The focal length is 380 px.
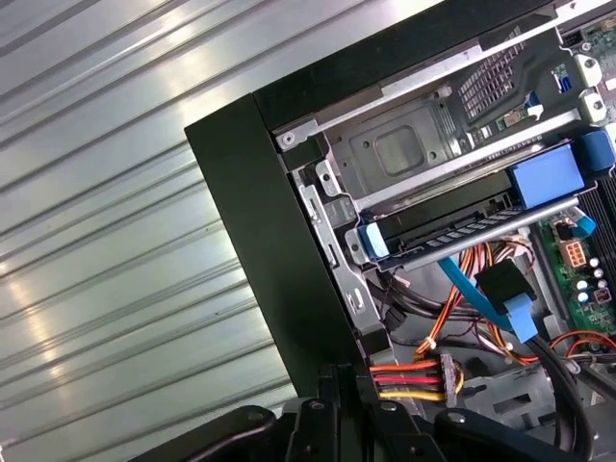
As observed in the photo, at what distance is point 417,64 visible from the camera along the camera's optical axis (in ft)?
0.523

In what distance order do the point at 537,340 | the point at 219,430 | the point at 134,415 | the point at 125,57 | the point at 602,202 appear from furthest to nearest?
the point at 134,415 > the point at 125,57 > the point at 602,202 > the point at 537,340 > the point at 219,430

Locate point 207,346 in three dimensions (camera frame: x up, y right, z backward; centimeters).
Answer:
(-10.6, -9.6, -36.4)

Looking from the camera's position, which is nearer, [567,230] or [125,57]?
[567,230]

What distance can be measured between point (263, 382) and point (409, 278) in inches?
6.61

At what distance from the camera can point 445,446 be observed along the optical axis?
102 mm

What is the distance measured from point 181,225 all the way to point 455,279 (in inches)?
9.87

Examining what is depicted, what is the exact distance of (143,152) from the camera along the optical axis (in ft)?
1.179

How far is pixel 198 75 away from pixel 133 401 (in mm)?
322

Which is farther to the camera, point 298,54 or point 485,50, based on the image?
point 298,54

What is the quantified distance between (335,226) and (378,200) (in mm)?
24

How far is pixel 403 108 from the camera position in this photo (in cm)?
32.2

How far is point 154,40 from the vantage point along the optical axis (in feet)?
1.141

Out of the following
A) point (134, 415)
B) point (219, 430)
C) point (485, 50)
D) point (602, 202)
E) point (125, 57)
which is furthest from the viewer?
point (134, 415)

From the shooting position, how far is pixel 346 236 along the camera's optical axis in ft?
0.599

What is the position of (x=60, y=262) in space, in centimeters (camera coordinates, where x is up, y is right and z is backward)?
(-2.6, -24.7, -37.6)

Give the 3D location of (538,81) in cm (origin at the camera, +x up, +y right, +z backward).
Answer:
(8.0, 11.9, -19.4)

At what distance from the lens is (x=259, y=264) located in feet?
0.568

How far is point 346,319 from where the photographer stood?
17.1 centimetres

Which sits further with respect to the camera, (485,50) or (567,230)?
(567,230)

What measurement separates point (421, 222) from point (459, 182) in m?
0.027

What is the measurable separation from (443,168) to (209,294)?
0.839 ft

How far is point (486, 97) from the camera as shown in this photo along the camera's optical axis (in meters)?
0.256
